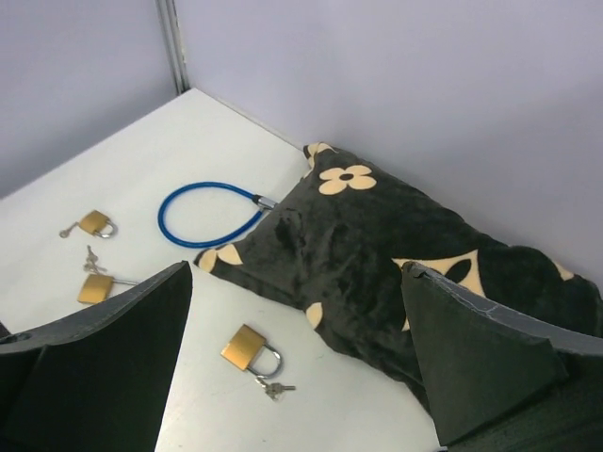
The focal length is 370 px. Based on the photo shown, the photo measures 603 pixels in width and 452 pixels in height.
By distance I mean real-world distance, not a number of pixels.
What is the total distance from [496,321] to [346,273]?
484mm

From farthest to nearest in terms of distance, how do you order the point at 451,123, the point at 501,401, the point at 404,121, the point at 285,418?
the point at 404,121
the point at 451,123
the point at 285,418
the point at 501,401

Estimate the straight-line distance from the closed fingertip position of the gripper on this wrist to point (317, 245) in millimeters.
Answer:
440

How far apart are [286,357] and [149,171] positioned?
53.7 centimetres

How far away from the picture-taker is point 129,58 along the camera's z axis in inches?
35.56

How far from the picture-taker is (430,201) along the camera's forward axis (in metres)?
0.65

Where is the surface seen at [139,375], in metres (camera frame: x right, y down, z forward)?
(-0.044, 0.041, 0.100)

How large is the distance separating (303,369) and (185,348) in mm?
211

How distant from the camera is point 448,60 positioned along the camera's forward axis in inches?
23.15

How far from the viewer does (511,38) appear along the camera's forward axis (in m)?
0.52

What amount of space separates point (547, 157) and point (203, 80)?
851mm

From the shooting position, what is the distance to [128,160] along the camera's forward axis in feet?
2.88

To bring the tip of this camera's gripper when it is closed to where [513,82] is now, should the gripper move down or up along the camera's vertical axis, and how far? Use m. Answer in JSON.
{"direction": "up", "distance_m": 0.235}

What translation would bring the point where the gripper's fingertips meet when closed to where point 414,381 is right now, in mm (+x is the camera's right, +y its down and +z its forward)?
(171, 216, 401)

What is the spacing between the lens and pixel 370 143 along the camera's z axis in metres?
0.79

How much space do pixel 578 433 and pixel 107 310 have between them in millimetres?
102

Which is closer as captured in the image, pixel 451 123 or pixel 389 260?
pixel 389 260

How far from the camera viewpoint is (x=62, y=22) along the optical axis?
2.443ft

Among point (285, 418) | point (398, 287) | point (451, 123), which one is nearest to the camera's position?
point (398, 287)

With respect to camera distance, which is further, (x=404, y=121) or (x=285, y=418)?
(x=404, y=121)

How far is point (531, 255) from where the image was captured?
0.59 meters

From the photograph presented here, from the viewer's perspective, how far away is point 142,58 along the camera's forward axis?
3.054 feet

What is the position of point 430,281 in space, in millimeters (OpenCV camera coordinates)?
(42, 18, 119)

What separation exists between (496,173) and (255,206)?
487mm

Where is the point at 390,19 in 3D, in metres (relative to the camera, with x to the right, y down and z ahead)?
(0.147, -0.344, 0.603)

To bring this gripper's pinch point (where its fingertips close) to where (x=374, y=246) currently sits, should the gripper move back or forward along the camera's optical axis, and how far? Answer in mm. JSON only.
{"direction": "forward", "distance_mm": 409}

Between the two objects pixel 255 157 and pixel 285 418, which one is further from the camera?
pixel 255 157
